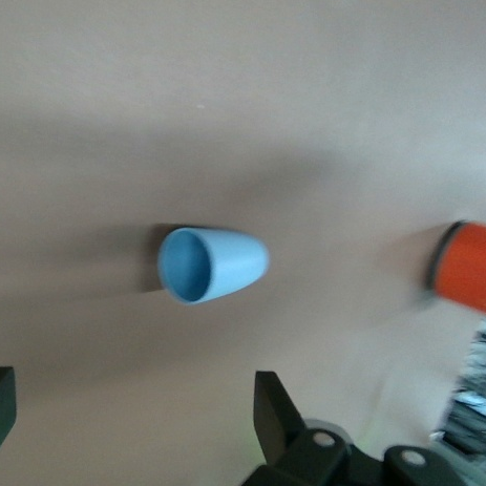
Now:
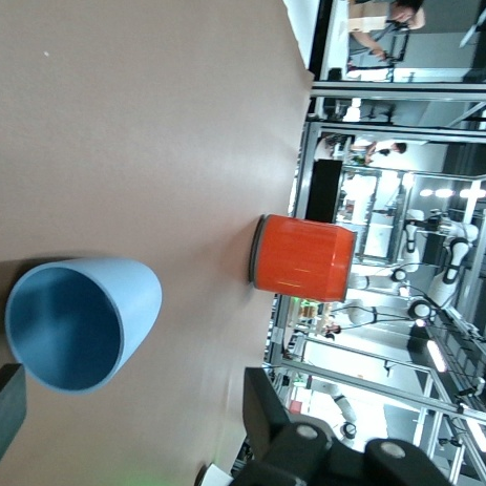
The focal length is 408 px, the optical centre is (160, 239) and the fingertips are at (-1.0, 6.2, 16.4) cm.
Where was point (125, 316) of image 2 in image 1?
[221, 268]
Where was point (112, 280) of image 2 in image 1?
[219, 244]
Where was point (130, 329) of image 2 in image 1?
[224, 277]
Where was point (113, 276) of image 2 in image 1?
[221, 241]
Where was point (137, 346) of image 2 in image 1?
[232, 292]
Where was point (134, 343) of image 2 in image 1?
[228, 288]
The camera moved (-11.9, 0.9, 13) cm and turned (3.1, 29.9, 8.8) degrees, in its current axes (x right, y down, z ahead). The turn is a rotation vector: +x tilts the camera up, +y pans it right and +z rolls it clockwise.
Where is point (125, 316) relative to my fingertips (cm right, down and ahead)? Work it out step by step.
In image 1: (221, 268)
Lens distortion: small
Corrected for the turn = (221, 268) rotated by (-3.1, -29.9, -8.8) degrees = (7, 300)
Parallax in x = 7 - 125 = -118 px
Pixels from centre = 7 - 160 = -153 px
Depth = (focal length * move right - pixels from centre * move ahead) / parallax = (408 * (-11.9) - (-153) * 13) / (-118) = (-4855.2 - (-1989)) / (-118) = -2866.2 / (-118) = 24.3 cm
Right of the camera = (x - centre x) * depth / focal length = (125 - 160) * 24.3 / 408 = -2.1 cm
Down from the camera = (y - centre y) * depth / focal length = (316 - 239) * 24.3 / 408 = 4.6 cm
Offset = (right, down, depth) - fingertips = (-2.1, 4.6, 24.3) - (-1.0, 6.2, 16.4) = (-1.1, -1.6, 7.9) cm
Is that point where the fingertips would close? no
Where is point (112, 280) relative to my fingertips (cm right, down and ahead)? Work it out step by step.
In image 1: (219, 244)
Lens distortion: small
Corrected for the turn = (219, 244) rotated by (-3.1, -29.9, -8.8) degrees = (1, 275)
Parallax in x = 1 - 112 = -111 px
Pixels from centre = 1 - 160 = -159 px
Depth = (focal length * move right - pixels from centre * move ahead) / parallax = (408 * (-11.9) - (-159) * 13) / (-111) = (-4855.2 - (-2067)) / (-111) = -2788.2 / (-111) = 25.1 cm
Right of the camera = (x - centre x) * depth / focal length = (112 - 160) * 25.1 / 408 = -3.0 cm
Down from the camera = (y - centre y) * depth / focal length = (280 - 239) * 25.1 / 408 = 2.5 cm
Offset = (right, down, depth) - fingertips = (-3.0, 2.5, 25.1) - (-1.0, 6.2, 16.4) = (-2.0, -3.7, 8.7) cm
Is that point where the fingertips would close? no
